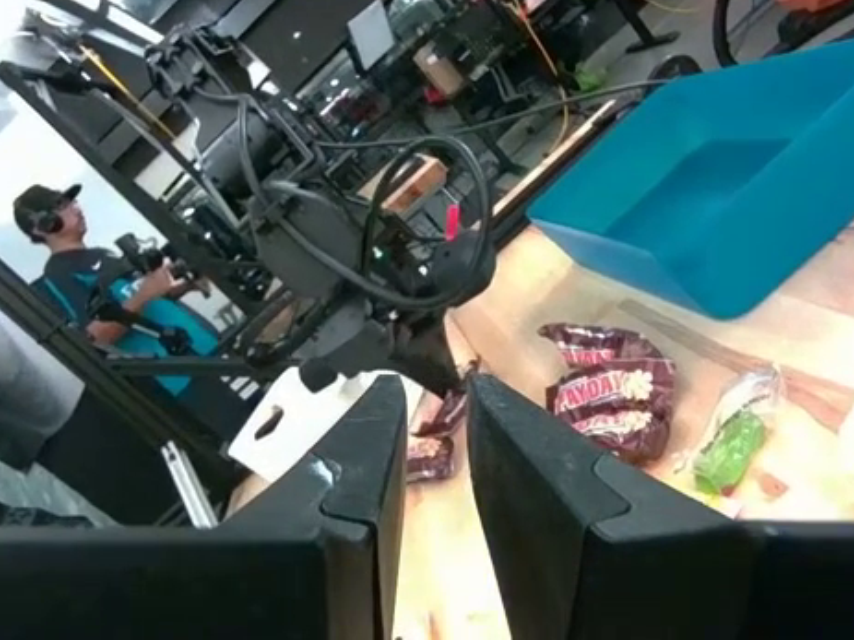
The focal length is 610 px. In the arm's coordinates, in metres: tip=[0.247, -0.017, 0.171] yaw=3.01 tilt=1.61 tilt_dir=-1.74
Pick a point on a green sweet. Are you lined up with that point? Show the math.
Green sweet: at (720, 463)
Spot straight below the gripper: below the picture
Gap right in the picture ≈ 0.038 m
Gap up in the picture ≈ 0.151 m
Picture right, in the arm's axes = (cos(yaw), sin(yaw)) = (cos(3.01), sin(3.01)) = (-0.991, 0.131)
Picture up, in the arm's axes = (-sin(yaw), cos(yaw)) = (-0.131, -0.991)
Move = gap right · picture right + gap up · picture up = 0.038 · (-0.991, 0.131) + 0.151 · (-0.131, -0.991) = (-0.057, -0.145) m
Target = tip + move = (0.247, -0.017) + (-0.057, -0.145) = (0.190, -0.162) m
Length of the move = √((-0.057)² + (-0.145)²) = 0.156 m
Lined up (within 0.02 m)? 0.156 ≥ 0.02, so no
